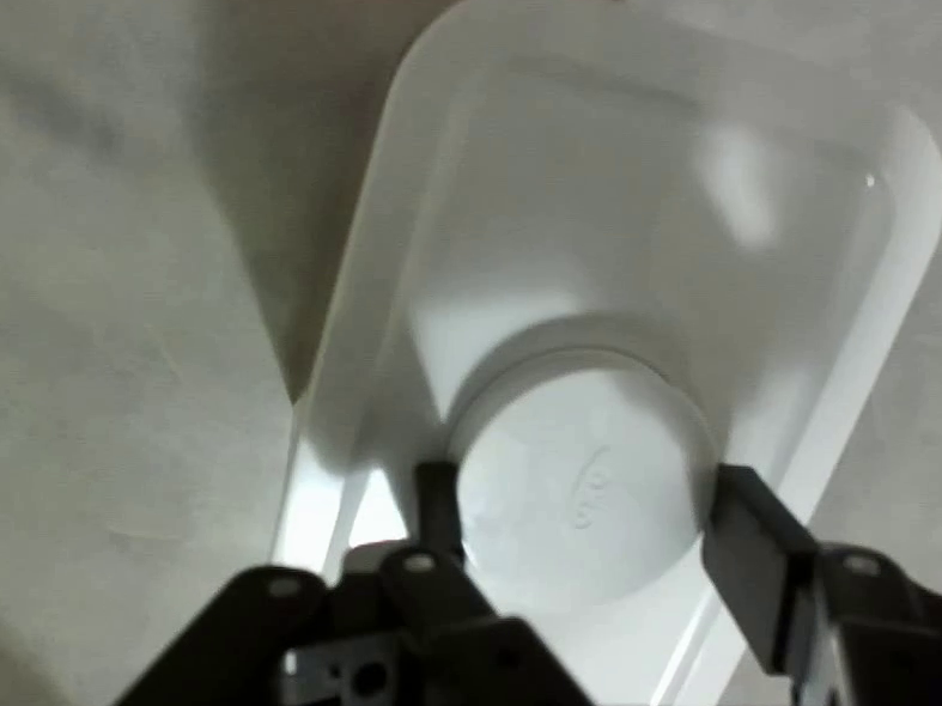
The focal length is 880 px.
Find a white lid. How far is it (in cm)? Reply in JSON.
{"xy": [582, 440], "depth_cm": 15.8}
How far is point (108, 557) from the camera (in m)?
0.35
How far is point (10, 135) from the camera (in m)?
0.29
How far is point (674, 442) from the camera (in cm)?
16.0
